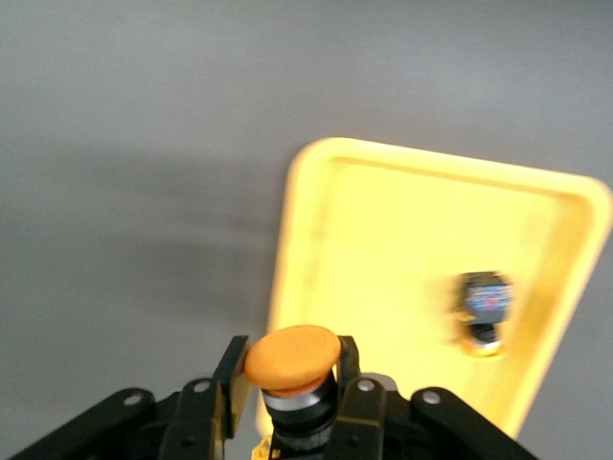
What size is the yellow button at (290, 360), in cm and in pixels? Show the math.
Actual span ≈ 3.8 cm
Edges: (245, 373), (340, 347)
Span in pixels = √((340 − 245)² + (373 − 347)²) = 98 px
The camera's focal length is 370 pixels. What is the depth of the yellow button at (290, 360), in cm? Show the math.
Depth = focal length × actual span ÷ span in pixels = 370 × 3.8 ÷ 98 = 14.3 cm
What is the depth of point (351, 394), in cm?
11.3
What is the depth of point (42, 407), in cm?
42.8
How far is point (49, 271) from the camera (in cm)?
37.0
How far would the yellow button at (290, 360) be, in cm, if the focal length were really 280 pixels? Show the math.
Depth = focal length × actual span ÷ span in pixels = 280 × 3.8 ÷ 98 = 10.9 cm
